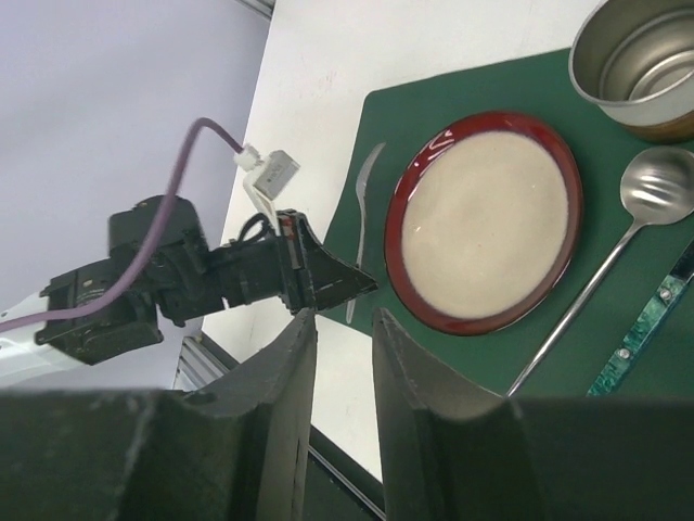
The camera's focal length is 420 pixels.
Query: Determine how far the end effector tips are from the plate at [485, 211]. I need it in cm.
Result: 26.8 centimeters
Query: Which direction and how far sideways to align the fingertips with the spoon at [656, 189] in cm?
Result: 20.1 centimeters to the right
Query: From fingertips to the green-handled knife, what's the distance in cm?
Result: 23.8 centimeters
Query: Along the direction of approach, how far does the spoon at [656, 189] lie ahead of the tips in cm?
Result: 13.0 centimeters
